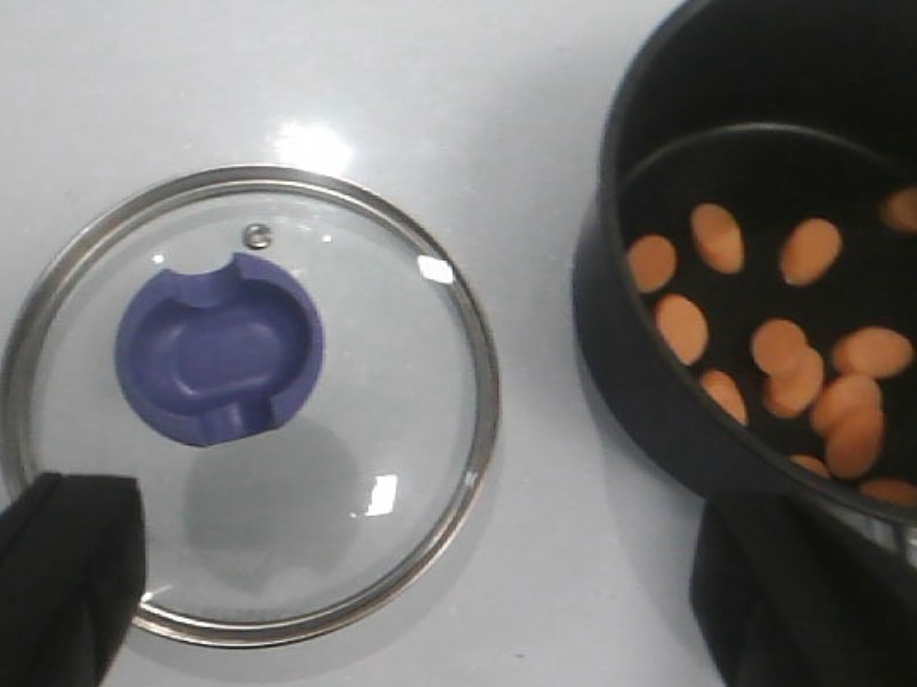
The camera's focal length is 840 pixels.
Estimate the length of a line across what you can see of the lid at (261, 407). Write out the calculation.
Actual size ≈ 17.5 cm
Edge pixels: (90, 226), (418, 572)
Size in pixels = √((418 − 90)² + (572 − 226)²) = 477 px
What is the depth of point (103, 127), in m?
0.333
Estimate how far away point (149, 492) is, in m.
0.293
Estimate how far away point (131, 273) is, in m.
0.316
